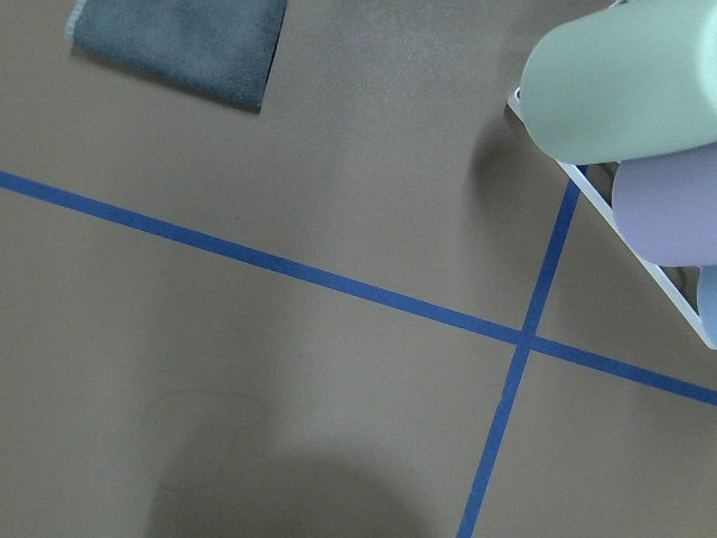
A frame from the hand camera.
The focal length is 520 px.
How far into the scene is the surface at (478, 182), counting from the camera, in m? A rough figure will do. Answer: 0.35m.
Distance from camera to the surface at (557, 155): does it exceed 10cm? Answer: Yep.
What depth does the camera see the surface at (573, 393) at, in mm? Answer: 353mm.
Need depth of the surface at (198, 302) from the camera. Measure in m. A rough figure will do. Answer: 0.34m.
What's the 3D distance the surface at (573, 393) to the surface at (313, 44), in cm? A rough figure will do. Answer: 29cm.
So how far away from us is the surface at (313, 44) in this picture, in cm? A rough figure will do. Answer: 34cm.
